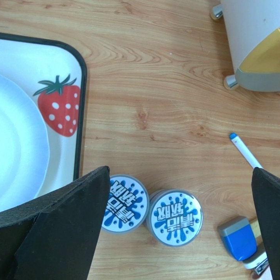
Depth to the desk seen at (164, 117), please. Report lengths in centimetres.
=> Somewhere near 37.6cm.
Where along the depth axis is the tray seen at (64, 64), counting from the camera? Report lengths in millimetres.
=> The depth is 368mm.
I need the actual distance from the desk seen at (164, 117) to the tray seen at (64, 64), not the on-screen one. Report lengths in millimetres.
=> Estimated: 155mm.
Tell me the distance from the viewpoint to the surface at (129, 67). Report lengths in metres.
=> The camera is 0.385m from the surface at (129, 67).
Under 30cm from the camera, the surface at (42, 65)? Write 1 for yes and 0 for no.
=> 0
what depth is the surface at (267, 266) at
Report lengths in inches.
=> Around 13.0in.
